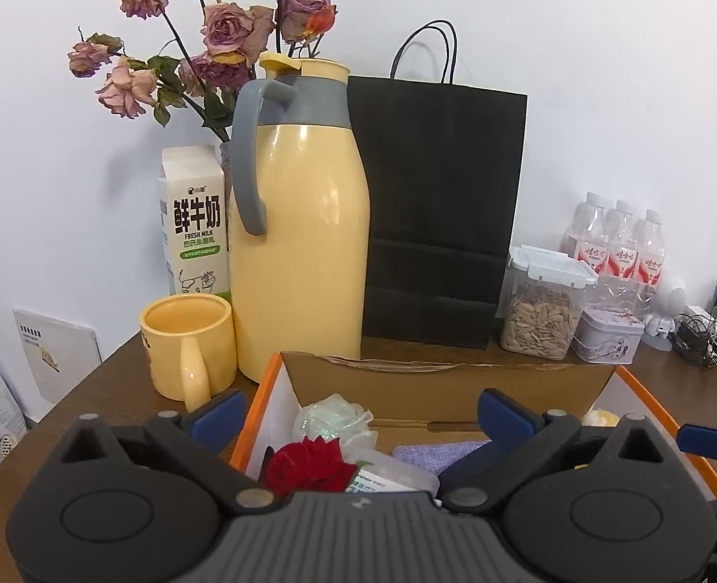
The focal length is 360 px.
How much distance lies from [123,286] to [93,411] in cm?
45.0

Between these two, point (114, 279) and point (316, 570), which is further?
point (114, 279)

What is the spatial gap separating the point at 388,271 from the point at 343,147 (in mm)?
186

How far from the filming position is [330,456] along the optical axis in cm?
18.7

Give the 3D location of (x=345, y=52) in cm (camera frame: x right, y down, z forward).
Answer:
(-2.0, -35.2, 45.5)

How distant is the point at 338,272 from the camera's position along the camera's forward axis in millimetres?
331

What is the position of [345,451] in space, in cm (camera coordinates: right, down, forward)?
(-0.8, 10.2, 21.9)

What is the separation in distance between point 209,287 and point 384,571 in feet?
1.421

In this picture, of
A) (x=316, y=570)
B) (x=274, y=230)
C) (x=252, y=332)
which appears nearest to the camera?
(x=316, y=570)

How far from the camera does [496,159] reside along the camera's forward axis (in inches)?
14.99

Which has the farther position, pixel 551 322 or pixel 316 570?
pixel 551 322

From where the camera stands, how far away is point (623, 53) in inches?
14.96

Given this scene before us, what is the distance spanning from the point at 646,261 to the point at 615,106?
0.256 m

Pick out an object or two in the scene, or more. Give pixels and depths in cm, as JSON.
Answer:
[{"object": "cardboard box", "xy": [443, 381], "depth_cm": 29.3}, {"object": "red rose", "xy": [309, 467], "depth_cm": 17.8}]

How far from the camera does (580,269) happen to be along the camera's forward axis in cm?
41.1

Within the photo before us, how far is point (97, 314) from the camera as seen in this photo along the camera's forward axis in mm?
679

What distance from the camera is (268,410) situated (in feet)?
0.754

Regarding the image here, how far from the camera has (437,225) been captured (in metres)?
0.424
